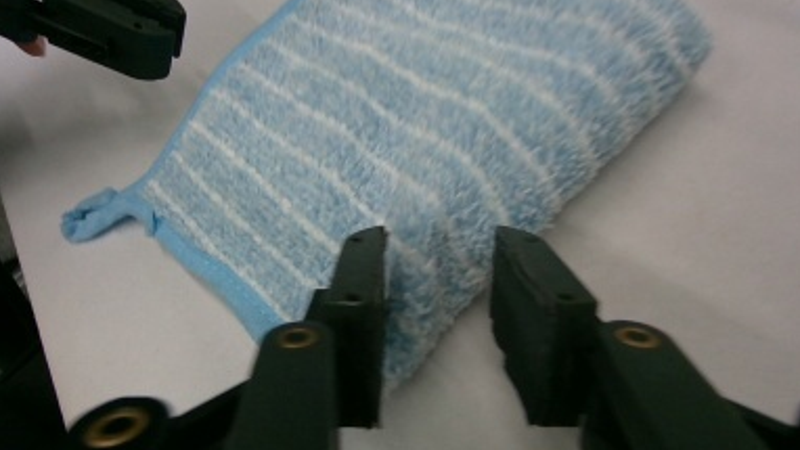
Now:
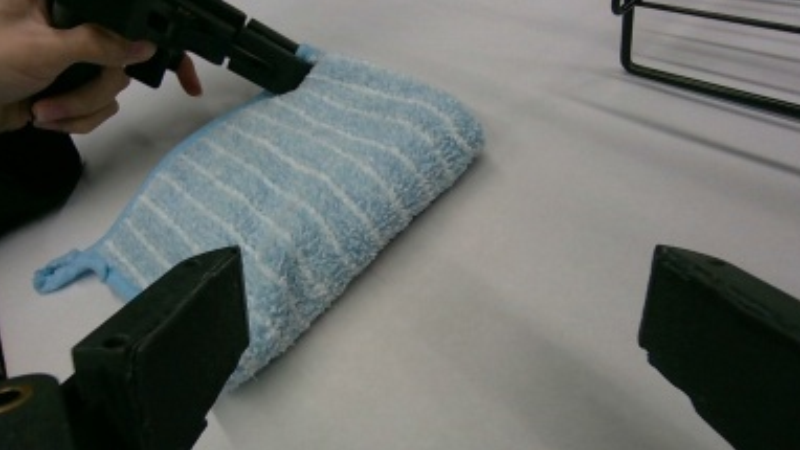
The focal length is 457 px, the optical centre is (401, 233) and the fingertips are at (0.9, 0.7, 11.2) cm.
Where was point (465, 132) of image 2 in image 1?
[690, 47]
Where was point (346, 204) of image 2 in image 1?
[517, 150]
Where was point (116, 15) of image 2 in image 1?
out of view
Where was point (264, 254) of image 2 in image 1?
[401, 224]
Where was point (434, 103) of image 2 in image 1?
out of view
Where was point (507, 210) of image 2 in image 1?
[739, 162]
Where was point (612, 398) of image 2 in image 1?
out of view
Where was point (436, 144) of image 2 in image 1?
[645, 63]
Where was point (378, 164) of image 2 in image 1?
[561, 90]
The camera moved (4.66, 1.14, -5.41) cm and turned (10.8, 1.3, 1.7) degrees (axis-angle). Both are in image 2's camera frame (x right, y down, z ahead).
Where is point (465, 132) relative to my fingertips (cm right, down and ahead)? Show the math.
In image 1: (690, 47)
Lens distortion: small
With the camera's turn undone = (690, 47) rotated by (-10.8, -1.3, -1.7) degrees = (656, 135)
Disparity in x = 656 - 465 = 191 px
Pixels from centre = 656 - 401 = 255 px
Depth = (focal length · move right - pixels from centre · move ahead) / disparity = (457 · 4.66 - 255 · (-5.41)) / 191 = (2129.62 - (-1379.55)) / 191 = 3509.17 / 191 = 18.4 cm
Right of the camera = (x - centre x) · depth / focal length = (465 - 401) · 18.4 / 457 = 2.6 cm
Down from the camera = (y - centre y) · depth / focal length = (132 - 233) · 18.4 / 457 = -4.1 cm
Offset = (right, down, depth) - fingertips = (2.6, -4.1, 18.4) - (0.9, 0.7, 11.2) = (1.7, -4.8, 7.2) cm
Between the fingers? no
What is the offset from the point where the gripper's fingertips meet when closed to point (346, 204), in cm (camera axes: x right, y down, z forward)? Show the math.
In image 1: (517, 150)
Lens distortion: small
With the camera's turn undone = (517, 150) rotated by (-10.8, -1.3, -1.7) degrees = (503, 234)
Disparity in x = 503 - 346 = 157 px
Pixels from centre = 503 - 401 = 102 px
Depth = (focal length · move right - pixels from centre · move ahead) / disparity = (457 · 4.66 - 102 · (-5.41)) / 157 = (2129.62 - (-551.82)) / 157 = 2681.44 / 157 = 17.1 cm
Right of the camera = (x - centre x) · depth / focal length = (346 - 401) · 17.1 / 457 = -2.1 cm
Down from the camera = (y - centre y) · depth / focal length = (204 - 233) · 17.1 / 457 = -1.1 cm
Offset = (right, down, depth) - fingertips = (-2.1, -1.1, 17.1) - (0.9, 0.7, 11.2) = (-3.0, -1.8, 5.9) cm
Between the fingers? no
